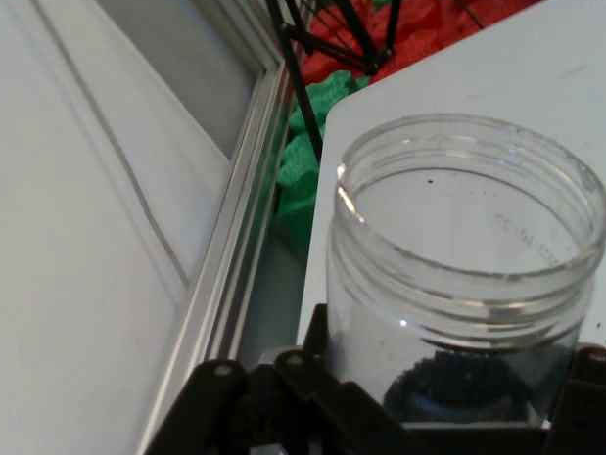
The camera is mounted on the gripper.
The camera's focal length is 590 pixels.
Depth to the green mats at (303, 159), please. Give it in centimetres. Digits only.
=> 89.3
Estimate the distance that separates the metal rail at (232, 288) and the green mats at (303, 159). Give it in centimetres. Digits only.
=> 26.8
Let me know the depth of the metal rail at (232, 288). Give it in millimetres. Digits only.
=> 709
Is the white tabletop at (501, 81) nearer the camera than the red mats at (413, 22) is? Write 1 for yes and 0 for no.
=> 1
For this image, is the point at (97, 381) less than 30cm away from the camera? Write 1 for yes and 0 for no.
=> 0
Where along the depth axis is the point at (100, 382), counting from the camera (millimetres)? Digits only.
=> 611
